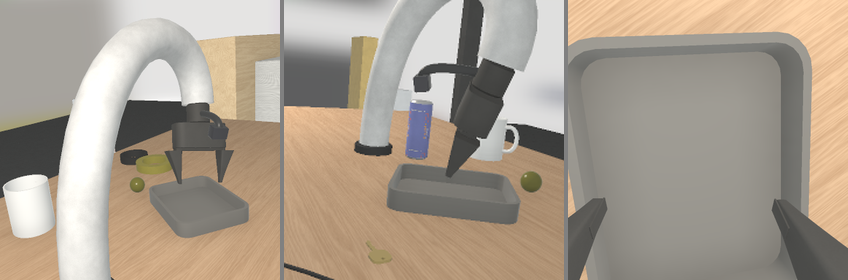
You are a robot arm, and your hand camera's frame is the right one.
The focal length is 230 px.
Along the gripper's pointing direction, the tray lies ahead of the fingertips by 2.4 inches.
